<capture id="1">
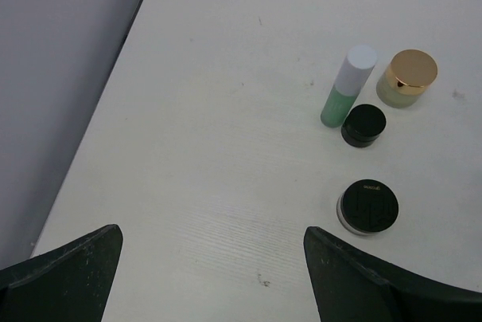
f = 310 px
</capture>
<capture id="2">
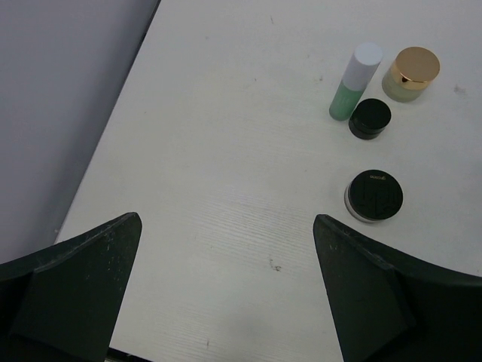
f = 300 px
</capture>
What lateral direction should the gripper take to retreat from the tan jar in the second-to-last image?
left

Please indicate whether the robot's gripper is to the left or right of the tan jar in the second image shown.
left

